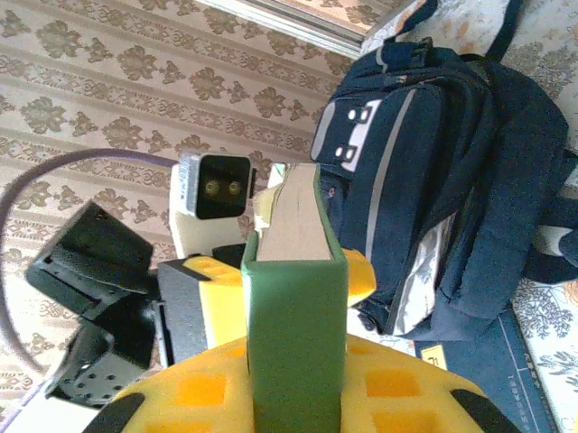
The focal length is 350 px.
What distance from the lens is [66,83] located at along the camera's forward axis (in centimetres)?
64.4

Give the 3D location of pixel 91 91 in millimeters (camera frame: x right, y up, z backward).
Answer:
(-377, 235, -658)

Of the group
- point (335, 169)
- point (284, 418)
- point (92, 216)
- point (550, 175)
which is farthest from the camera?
point (335, 169)

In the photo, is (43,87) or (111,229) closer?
(111,229)

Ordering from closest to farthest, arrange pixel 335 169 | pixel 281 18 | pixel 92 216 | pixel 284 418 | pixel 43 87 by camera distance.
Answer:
1. pixel 284 418
2. pixel 92 216
3. pixel 335 169
4. pixel 43 87
5. pixel 281 18

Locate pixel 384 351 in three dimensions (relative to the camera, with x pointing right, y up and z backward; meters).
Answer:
(0.020, -0.030, -0.077)

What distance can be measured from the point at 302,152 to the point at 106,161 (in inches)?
15.73

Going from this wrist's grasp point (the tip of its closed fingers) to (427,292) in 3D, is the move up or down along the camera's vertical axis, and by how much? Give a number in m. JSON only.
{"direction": "down", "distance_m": 0.035}

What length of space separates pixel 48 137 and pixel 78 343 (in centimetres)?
51.6

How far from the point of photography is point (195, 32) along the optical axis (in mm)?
707

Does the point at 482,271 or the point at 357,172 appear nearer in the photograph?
the point at 482,271

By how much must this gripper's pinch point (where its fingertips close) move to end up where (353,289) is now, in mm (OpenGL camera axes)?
(34, -6, -106)

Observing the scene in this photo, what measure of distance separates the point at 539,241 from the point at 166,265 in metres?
0.30

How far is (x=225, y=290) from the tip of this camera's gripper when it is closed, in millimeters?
63

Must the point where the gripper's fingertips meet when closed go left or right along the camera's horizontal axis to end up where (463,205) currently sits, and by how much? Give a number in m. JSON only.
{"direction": "right", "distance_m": 0.143}

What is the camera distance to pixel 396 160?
0.37 metres

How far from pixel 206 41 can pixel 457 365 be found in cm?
71.2

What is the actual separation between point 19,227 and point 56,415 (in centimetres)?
49.0

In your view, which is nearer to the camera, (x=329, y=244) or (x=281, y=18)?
(x=329, y=244)

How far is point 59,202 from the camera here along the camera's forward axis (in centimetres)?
65.2

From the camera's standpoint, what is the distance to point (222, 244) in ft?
0.79

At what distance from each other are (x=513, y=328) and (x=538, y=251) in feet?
0.24

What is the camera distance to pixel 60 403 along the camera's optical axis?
0.905ft

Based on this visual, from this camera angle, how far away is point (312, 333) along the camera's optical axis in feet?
0.20

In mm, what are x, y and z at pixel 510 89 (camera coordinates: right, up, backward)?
(205, 119, -327)

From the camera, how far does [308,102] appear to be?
78.9cm

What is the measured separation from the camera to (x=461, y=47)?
1.458 feet
